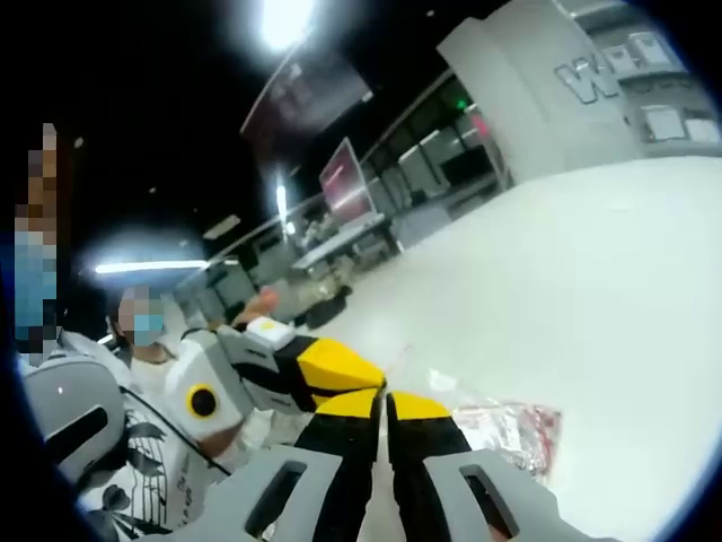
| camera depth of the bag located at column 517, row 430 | 10.4 centimeters |
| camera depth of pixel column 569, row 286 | 20.1 centimeters |
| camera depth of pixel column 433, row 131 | 336.2 centimeters |
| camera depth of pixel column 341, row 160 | 65.5 centimeters |
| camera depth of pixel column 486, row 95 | 204.7 centimeters |
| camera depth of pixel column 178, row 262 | 380.3 centimeters |
